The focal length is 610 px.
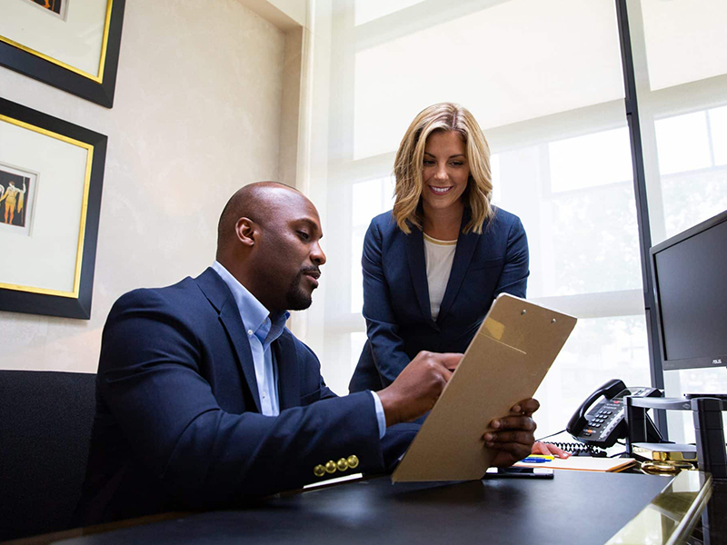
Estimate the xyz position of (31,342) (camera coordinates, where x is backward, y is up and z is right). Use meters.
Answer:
(-2.18, -0.25, -1.19)

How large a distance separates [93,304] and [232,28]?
1744 mm

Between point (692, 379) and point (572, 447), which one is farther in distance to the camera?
point (692, 379)

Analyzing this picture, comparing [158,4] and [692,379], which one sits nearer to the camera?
[692,379]

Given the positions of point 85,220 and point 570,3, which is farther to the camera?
point 570,3

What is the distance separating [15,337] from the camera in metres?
2.14

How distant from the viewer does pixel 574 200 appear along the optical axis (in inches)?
107

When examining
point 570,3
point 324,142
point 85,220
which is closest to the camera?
point 85,220

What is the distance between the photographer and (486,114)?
304cm

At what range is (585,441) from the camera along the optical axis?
1.72 m

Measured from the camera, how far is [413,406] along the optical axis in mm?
789

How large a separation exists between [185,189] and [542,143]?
1708 millimetres

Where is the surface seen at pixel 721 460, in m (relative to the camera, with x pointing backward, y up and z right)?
(-1.04, -0.32, 0.61)

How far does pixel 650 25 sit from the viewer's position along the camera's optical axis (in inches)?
107

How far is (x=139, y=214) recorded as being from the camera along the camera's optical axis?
8.68 feet

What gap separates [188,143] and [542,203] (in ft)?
5.62

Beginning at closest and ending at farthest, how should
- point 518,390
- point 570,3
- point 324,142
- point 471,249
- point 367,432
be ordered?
point 367,432, point 518,390, point 471,249, point 570,3, point 324,142

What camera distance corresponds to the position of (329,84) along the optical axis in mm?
3621

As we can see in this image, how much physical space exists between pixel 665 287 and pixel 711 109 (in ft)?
3.69

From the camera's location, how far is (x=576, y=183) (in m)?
2.71

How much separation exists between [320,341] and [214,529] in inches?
109

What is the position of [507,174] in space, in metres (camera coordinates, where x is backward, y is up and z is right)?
(-2.93, 0.47, 0.69)

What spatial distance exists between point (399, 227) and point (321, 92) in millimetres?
2107
